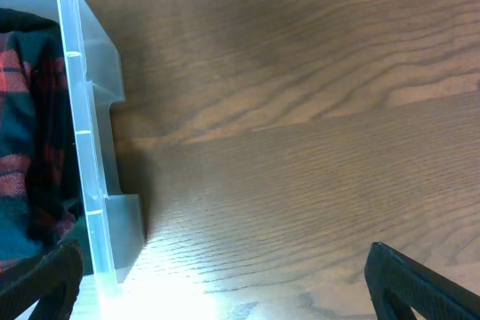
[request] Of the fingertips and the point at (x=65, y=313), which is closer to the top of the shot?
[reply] The fingertips are closer to the top edge than the point at (x=65, y=313).
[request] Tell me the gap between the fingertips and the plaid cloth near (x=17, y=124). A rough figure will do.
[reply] I'd put it at 9 inches.
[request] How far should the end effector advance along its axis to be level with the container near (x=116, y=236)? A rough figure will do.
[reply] I'd say 3 inches.
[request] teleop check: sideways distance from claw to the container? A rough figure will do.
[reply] Estimate: 3 inches to the left.
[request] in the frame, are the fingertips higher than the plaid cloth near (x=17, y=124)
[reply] No.
